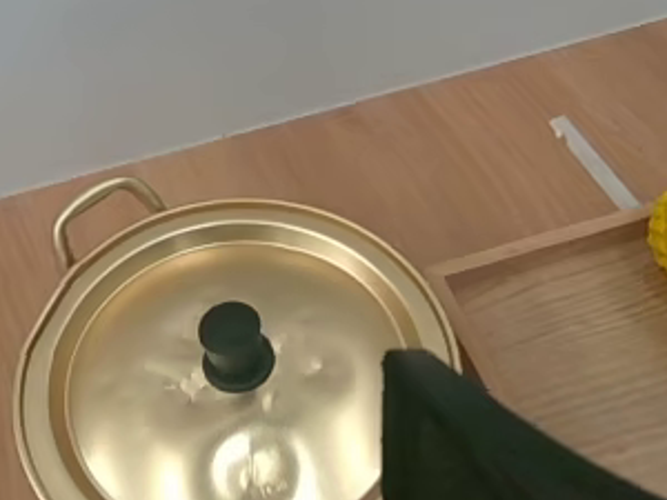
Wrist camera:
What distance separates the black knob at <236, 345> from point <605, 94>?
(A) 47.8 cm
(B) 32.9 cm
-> B
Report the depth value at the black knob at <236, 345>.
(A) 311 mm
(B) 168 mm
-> A
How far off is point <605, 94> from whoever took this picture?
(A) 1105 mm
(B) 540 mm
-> B
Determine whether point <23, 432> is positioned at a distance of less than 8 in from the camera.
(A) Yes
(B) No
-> B
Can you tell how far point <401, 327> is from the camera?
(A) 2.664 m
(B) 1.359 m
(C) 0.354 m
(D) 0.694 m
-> C
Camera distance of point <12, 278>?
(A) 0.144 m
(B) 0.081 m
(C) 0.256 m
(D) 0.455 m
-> D
